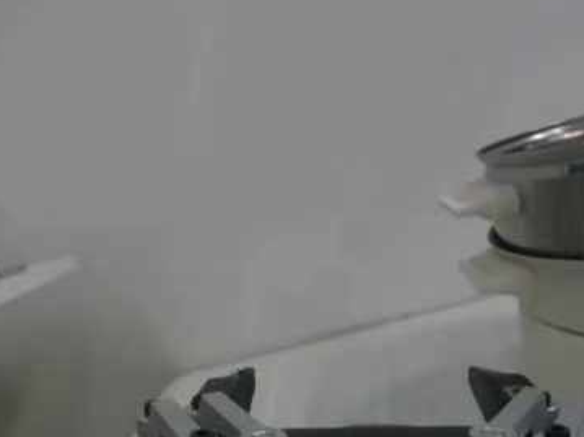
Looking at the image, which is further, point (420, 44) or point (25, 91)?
point (25, 91)

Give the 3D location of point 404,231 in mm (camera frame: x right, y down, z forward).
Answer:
(154, 18, 722)

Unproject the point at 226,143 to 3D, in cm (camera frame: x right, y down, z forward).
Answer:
(-8.5, -9.8, 72.7)

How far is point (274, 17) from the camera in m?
0.701

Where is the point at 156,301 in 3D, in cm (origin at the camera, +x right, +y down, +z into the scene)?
(-18.9, 11.8, 76.5)

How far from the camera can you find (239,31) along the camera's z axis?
0.707 meters

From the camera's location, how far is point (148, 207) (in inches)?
29.43

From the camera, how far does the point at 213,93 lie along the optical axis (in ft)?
2.362

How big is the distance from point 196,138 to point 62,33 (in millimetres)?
215

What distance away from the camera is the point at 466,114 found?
69.5 centimetres

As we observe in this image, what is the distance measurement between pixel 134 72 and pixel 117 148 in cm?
10.2

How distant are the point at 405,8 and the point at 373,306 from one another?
1.293 feet

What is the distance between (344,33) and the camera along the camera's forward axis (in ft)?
2.282

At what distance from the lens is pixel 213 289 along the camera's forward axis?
0.756 metres

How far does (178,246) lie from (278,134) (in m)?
0.207

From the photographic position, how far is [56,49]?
0.731 m

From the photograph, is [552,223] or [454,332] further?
[454,332]

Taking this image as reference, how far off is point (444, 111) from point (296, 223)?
0.807 feet

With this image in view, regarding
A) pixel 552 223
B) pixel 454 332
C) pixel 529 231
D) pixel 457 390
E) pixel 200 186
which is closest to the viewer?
pixel 552 223

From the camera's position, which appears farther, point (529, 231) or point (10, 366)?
point (10, 366)

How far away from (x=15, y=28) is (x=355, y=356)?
606 mm

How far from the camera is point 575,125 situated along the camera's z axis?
494 millimetres

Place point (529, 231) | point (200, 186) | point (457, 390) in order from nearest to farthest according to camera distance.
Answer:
point (529, 231) < point (457, 390) < point (200, 186)
